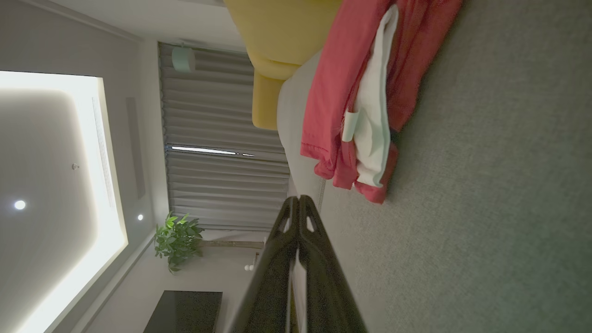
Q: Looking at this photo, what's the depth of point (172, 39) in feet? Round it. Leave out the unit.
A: 9
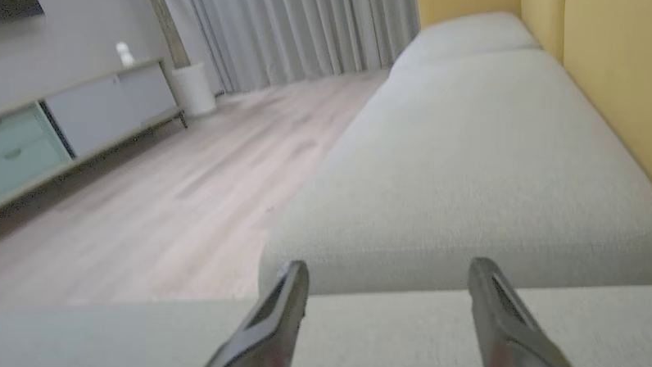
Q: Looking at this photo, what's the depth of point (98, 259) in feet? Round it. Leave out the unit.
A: 5
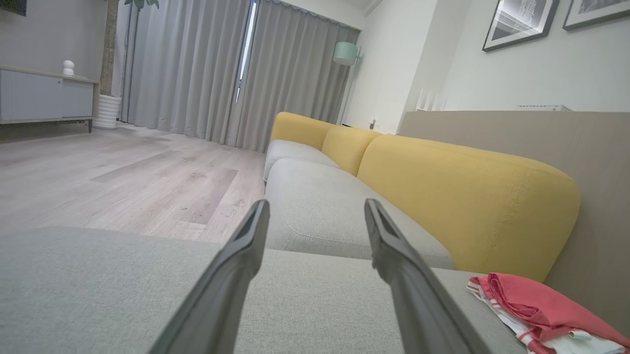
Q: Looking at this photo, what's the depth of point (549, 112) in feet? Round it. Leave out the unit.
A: 3
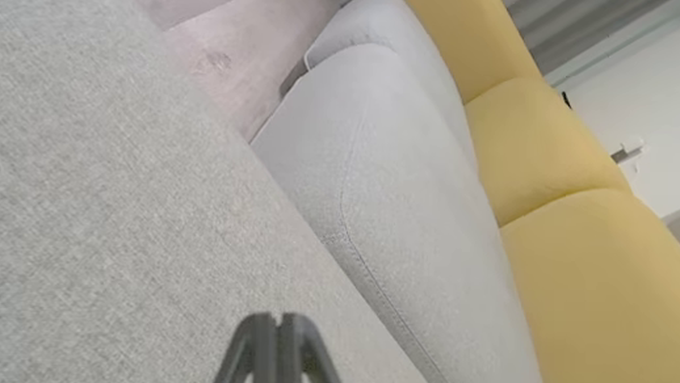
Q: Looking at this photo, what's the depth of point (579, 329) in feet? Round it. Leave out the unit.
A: 4
